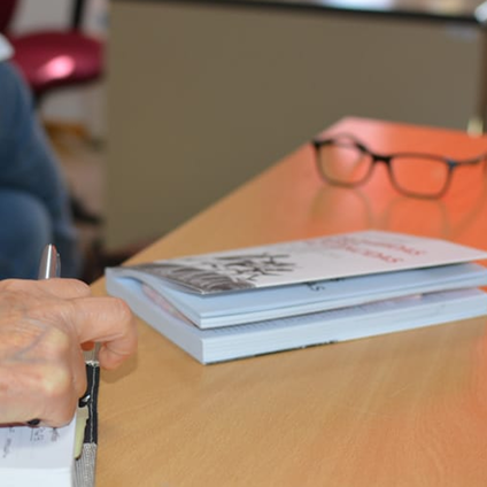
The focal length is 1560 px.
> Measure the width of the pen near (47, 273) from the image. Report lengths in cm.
1.0 centimetres
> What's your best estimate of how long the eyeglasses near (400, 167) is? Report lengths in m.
0.130 metres
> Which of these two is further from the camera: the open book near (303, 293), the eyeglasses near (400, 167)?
the eyeglasses
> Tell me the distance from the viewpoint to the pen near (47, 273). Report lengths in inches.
31.6 inches
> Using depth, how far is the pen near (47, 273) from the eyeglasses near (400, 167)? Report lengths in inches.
18.4 inches
